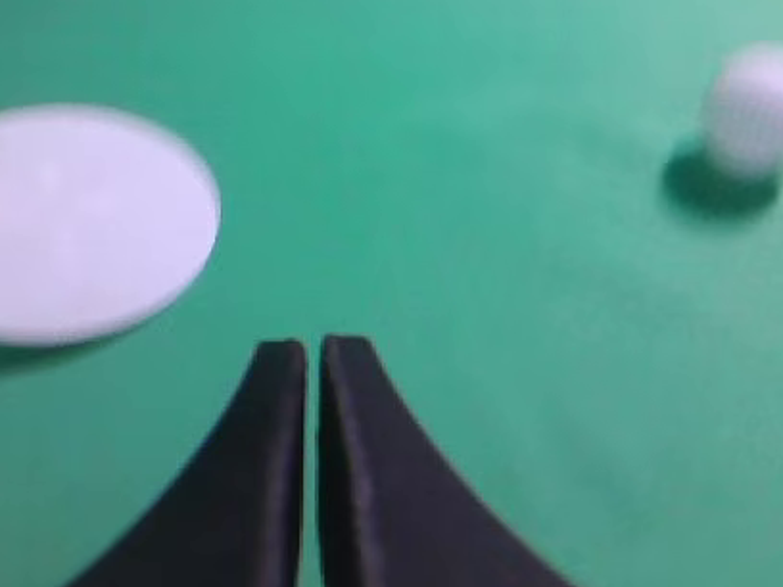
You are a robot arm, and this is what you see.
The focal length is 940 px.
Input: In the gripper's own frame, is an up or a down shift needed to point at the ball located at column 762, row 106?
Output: Move down.
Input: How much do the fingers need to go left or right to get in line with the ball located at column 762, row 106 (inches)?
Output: Something like 6.6in to the right.
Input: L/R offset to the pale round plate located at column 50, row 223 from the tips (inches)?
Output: From here, 3.7in to the left.
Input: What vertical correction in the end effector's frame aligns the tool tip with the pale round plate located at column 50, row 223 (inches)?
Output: It's 2.8in down.
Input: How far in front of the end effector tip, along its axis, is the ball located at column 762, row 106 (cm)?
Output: Looks like 23.8cm.
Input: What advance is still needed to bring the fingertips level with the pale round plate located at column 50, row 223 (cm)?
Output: Roughly 21.1cm.
